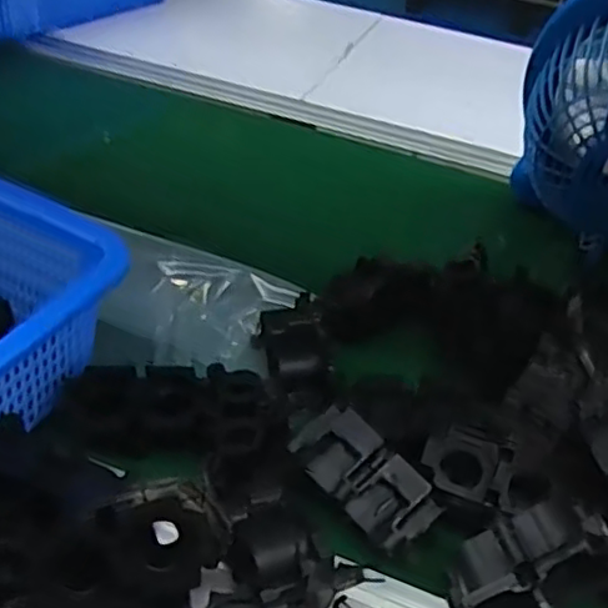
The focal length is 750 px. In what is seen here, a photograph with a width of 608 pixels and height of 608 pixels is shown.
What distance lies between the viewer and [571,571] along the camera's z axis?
42.0cm

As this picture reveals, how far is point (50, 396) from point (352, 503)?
221mm

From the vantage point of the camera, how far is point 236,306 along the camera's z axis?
25.31 inches

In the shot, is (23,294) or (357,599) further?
(23,294)

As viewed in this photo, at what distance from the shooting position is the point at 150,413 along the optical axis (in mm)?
505

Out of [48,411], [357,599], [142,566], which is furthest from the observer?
[48,411]

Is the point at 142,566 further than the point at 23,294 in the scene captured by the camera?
No

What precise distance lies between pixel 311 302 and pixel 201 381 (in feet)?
0.390

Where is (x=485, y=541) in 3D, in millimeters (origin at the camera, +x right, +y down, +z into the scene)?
(107, 140, 426)

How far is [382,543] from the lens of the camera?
0.449 m

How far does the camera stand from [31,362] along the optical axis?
0.476 metres

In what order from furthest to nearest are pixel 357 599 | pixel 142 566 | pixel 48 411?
1. pixel 48 411
2. pixel 357 599
3. pixel 142 566

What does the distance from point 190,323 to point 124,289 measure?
6.1cm

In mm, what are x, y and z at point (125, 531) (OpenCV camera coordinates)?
(-95, 121, 390)

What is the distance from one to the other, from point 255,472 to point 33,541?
0.146m

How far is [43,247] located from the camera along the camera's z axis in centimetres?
54.2

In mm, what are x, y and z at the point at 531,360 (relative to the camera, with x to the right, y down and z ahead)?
(156, 40, 513)

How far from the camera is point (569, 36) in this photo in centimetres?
64.9

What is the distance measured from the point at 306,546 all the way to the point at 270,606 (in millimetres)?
37

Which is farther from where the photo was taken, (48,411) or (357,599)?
(48,411)

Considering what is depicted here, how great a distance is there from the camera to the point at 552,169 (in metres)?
0.673

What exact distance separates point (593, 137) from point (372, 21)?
0.545 m

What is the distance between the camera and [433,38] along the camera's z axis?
1044 millimetres
